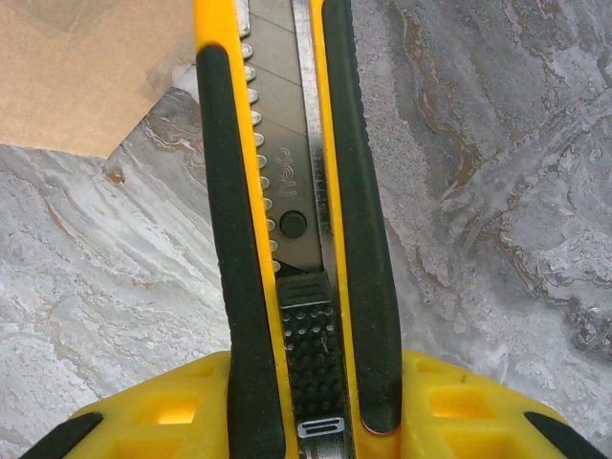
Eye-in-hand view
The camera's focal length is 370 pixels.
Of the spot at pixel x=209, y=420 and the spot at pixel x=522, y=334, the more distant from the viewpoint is the spot at pixel x=522, y=334.
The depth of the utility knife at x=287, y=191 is 8.1 centimetres.
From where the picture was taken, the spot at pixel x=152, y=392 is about 7.0 centimetres away.
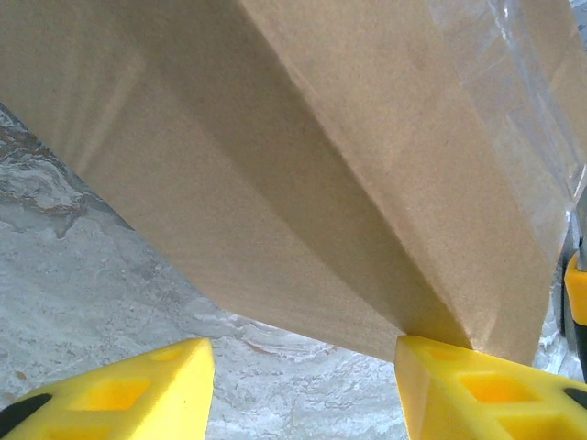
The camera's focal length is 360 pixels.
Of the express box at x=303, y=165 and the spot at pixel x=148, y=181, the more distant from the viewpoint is the spot at pixel x=148, y=181.
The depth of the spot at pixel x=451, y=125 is 7.3 centimetres.
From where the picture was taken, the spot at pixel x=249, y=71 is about 5.2 centimetres away.
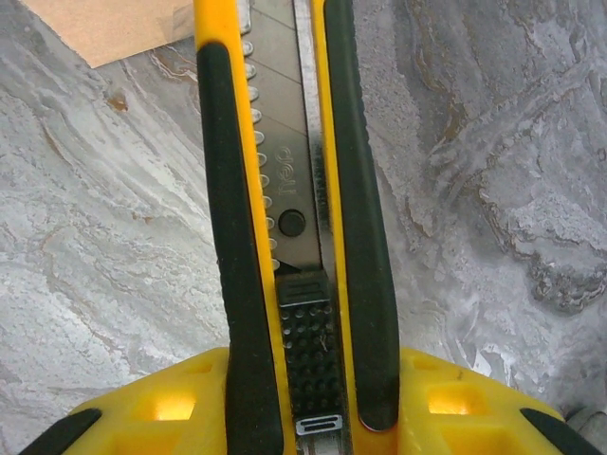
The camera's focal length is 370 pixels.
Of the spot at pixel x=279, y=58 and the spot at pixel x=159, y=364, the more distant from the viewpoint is the spot at pixel x=159, y=364.
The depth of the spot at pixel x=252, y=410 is 7.3 centimetres.
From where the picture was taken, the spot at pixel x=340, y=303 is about 7.3 centimetres away.
